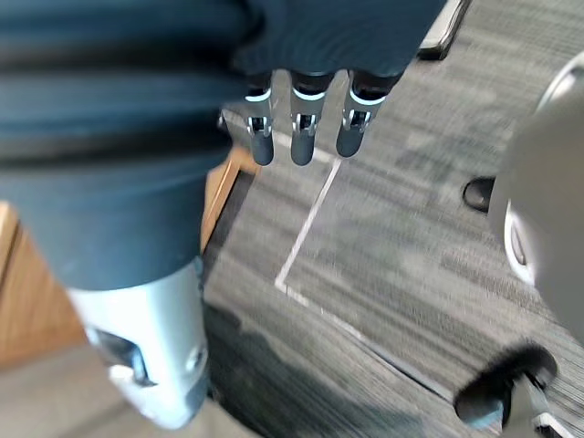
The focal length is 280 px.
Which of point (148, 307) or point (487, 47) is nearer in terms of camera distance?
point (148, 307)

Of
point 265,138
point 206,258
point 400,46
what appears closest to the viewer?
point 400,46

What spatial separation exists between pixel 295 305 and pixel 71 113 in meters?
0.74

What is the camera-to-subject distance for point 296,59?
0.07 m

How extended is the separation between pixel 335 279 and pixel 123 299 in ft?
2.17

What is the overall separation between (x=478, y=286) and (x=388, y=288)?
180 mm

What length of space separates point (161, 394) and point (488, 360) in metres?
0.69

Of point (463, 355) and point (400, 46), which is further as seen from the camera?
point (463, 355)

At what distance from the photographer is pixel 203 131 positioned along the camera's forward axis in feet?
0.20

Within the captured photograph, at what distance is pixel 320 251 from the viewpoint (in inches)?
28.75

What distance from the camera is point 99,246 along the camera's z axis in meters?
0.07

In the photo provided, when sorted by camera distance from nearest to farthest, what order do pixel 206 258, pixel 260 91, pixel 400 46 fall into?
1. pixel 400 46
2. pixel 260 91
3. pixel 206 258

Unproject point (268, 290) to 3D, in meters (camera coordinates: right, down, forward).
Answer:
(-0.045, 0.174, 0.785)

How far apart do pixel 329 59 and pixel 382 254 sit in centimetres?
64.5

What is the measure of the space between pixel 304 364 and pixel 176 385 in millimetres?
695

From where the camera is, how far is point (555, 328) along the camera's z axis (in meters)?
0.53

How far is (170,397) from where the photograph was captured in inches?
3.96

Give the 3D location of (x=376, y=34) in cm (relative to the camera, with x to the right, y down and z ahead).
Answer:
(2.2, -4.6, 6.5)

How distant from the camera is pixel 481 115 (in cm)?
60.2

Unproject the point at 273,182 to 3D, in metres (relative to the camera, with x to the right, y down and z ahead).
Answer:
(-0.034, -0.141, 0.814)

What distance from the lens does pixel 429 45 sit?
0.63 metres

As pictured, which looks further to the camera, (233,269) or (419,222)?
(233,269)

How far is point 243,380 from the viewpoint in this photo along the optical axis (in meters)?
0.79
